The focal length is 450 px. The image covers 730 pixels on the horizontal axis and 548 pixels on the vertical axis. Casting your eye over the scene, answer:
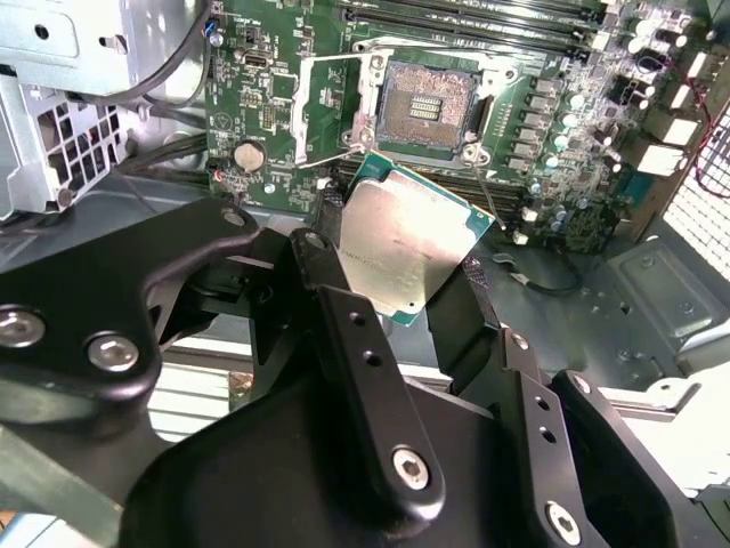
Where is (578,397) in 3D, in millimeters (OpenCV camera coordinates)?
(52, 30, 107)

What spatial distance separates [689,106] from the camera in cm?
27.2

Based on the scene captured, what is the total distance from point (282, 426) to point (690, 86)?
0.316 metres

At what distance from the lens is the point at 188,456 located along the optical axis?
58mm

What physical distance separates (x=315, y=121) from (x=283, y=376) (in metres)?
0.240

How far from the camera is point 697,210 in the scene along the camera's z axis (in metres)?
0.265

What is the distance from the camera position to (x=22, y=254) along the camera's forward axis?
0.854 feet

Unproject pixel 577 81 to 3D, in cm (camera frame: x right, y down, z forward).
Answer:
(13.5, -11.9, 28.1)

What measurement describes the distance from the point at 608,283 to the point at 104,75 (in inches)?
12.29

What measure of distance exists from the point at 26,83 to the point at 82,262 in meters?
0.201

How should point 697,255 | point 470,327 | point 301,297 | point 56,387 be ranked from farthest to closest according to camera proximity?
point 697,255 → point 470,327 → point 301,297 → point 56,387

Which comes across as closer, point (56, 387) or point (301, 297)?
point (56, 387)

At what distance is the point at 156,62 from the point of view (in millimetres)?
295

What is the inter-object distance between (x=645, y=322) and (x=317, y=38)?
0.256 m

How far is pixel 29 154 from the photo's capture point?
236 millimetres

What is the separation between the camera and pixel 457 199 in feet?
0.461

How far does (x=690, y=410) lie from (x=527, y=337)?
0.088 meters

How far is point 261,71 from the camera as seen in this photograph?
283mm

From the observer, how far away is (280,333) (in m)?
0.105

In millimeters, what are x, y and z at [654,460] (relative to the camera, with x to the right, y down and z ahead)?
(62, 40, 95)

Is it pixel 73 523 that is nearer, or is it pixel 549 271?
pixel 73 523

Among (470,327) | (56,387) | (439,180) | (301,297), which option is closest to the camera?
(56,387)

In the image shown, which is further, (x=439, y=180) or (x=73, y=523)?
(x=439, y=180)
